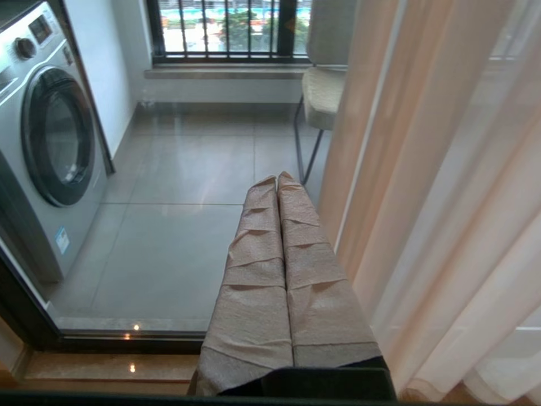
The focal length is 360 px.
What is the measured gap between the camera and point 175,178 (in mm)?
1638

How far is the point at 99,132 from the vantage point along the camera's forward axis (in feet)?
4.767

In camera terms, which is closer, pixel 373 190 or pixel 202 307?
pixel 373 190

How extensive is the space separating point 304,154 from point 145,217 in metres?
0.799

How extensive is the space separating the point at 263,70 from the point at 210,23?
338 millimetres

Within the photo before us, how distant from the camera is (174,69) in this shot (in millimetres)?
1845

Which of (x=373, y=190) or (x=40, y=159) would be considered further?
(x=40, y=159)

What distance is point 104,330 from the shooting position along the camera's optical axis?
1.114 metres

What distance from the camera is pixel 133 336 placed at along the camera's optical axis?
42.60 inches

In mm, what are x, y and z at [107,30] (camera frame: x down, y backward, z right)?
(-749, -1548, -710)

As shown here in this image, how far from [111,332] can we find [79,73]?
90.3cm

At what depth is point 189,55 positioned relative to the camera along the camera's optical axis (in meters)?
1.866

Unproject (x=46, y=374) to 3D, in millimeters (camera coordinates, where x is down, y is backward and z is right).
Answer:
(510, -1033, -666)

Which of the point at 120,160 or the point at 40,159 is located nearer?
the point at 40,159

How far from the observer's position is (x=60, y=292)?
1237 mm

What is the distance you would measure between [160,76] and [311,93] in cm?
83.9

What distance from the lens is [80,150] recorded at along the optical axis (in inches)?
50.07

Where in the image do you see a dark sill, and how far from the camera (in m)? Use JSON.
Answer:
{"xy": [109, 340], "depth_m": 1.065}
